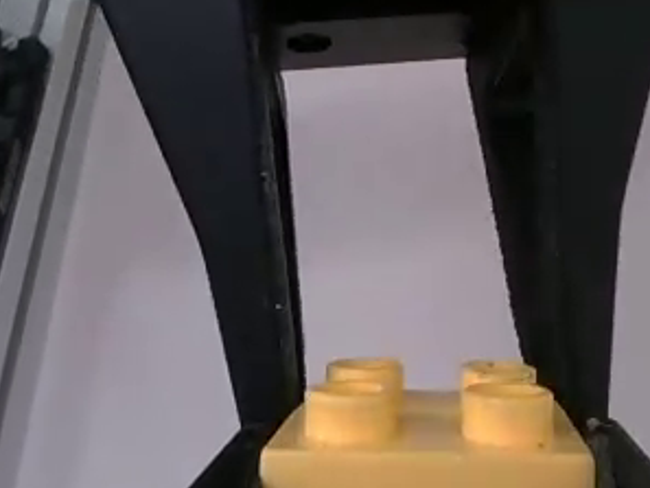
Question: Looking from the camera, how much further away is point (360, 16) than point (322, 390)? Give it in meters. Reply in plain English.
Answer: The difference in camera distance, point (360, 16) minus point (322, 390), is 0.051 metres.

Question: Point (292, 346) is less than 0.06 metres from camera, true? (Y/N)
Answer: N

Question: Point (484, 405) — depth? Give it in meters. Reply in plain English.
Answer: From the lens, point (484, 405) is about 0.085 metres away.

